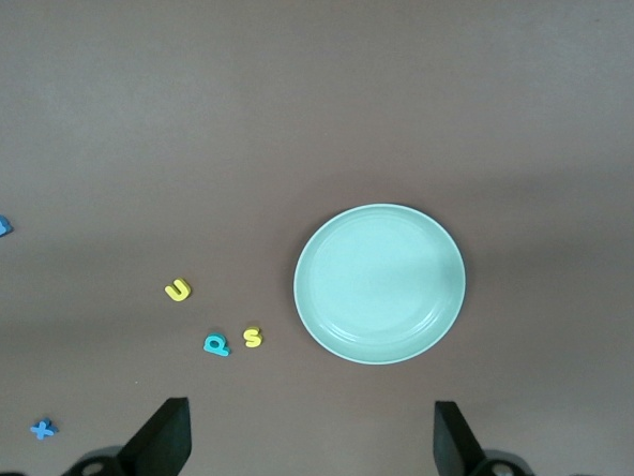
By how much should the gripper move forward to bring its tips level with the blue plate at pixel (x=379, y=281) in cm? Say it as you would aloud. Thirty-three centimetres.
teleop check: sideways distance from claw to the blue plate at pixel (x=379, y=281) in cm? Say it as you would aloud. Six centimetres to the right.
